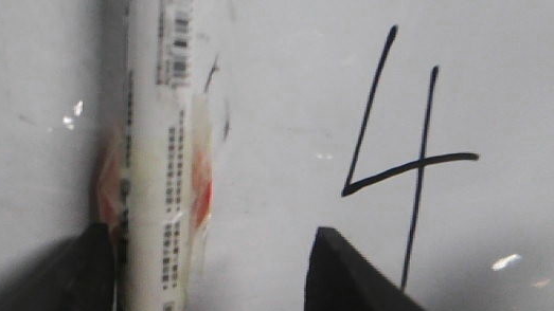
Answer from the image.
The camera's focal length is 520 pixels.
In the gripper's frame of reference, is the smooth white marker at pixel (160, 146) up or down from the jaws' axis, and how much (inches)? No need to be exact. 1 up
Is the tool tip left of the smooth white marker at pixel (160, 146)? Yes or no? No
